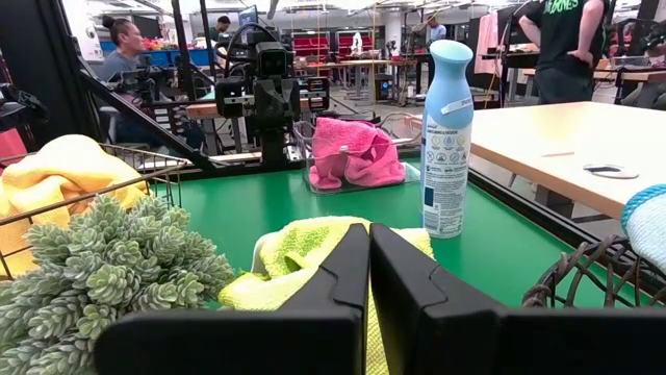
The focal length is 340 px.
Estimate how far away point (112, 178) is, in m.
0.394
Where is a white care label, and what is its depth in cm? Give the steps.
Pixel: (447, 141)
Edge pixels: (423, 175), (467, 180)
Size in pixels = √((467 − 423)² + (180 − 175)²) = 44 px
Physical size ≈ 5.6 cm
Depth = focal length × physical size ÷ size in pixels = 340 × 5.6 ÷ 44 = 43.3 cm
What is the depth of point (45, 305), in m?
0.198
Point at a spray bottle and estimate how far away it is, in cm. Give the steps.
Pixel: (450, 103)
Edge pixels: (436, 237), (454, 42)
Size in pixels = √((454 − 436)² + (237 − 42)²) = 196 px
Physical size ≈ 25.0 cm
Depth = focal length × physical size ÷ size in pixels = 340 × 25.0 ÷ 196 = 43.4 cm
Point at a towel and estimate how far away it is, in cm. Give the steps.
Pixel: (355, 151)
Edge pixels: (312, 153), (396, 153)
Size in pixels = 396 − 312 = 84 px
Physical size ≈ 16.7 cm
Depth = focal length × physical size ÷ size in pixels = 340 × 16.7 ÷ 84 = 67.6 cm
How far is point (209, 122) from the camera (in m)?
2.451
